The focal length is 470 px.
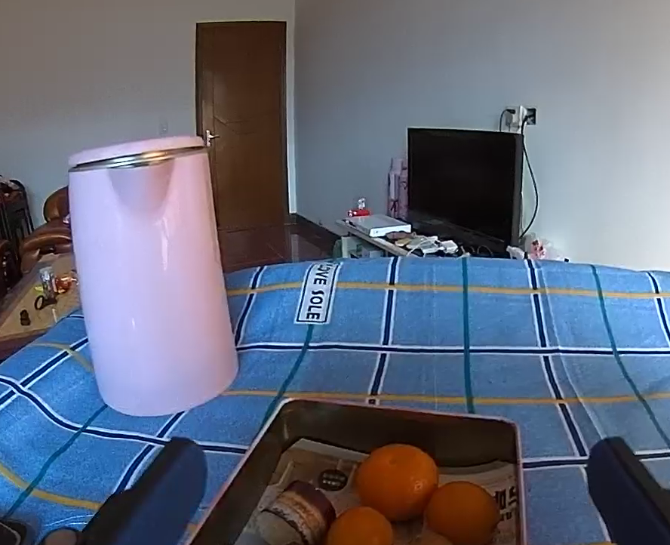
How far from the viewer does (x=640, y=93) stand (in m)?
1.184

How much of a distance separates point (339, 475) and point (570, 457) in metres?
0.159

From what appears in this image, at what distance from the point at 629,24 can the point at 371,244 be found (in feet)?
5.172

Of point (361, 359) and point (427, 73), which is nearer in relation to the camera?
point (361, 359)

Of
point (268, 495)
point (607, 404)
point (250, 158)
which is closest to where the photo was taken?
point (268, 495)

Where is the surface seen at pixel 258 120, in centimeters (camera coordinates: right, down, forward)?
(-77.3, -148.8, 432.4)

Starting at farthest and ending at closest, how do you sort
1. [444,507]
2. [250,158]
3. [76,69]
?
[250,158] → [76,69] → [444,507]

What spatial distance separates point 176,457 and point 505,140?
68.09 inches

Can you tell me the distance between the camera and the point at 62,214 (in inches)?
127.93

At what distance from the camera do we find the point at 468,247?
6.158 ft

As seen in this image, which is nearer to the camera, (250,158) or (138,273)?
(138,273)

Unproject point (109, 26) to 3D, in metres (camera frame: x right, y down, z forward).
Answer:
(-2.106, -2.248, 3.411)

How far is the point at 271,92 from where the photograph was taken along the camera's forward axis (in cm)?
429.1

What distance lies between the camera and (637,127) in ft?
4.013

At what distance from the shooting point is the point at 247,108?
4244 millimetres

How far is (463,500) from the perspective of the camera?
0.211 m

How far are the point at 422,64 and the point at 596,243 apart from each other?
1403 millimetres

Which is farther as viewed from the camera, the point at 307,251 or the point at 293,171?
the point at 293,171

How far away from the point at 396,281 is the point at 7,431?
40.7 cm

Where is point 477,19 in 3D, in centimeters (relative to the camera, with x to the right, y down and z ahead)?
(61.8, -119.5, 184.4)

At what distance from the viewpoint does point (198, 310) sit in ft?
1.194

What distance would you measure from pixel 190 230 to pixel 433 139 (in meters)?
1.868

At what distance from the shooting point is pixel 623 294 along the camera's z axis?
1.456 ft
